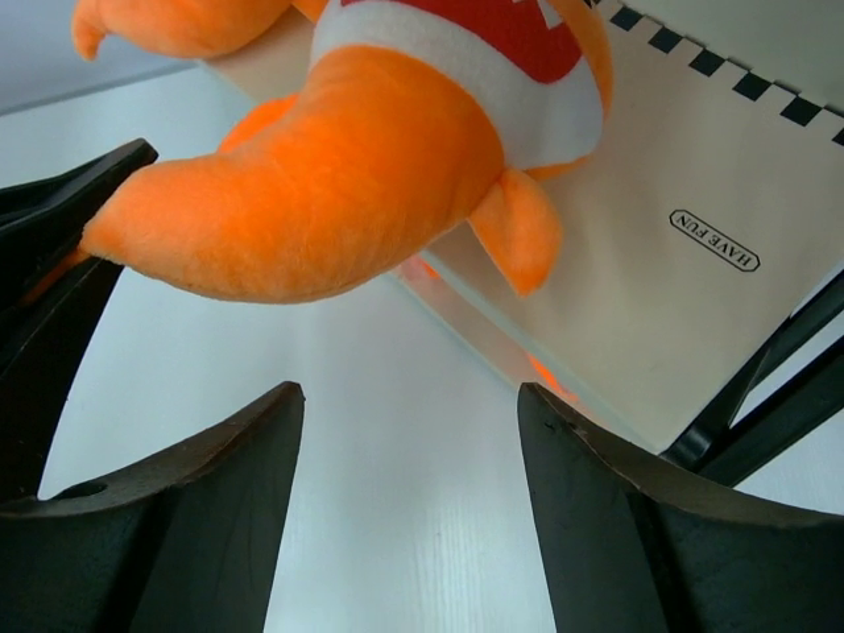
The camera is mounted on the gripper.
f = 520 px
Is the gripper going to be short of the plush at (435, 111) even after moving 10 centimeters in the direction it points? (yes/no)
No.
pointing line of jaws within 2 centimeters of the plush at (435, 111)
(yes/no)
No.
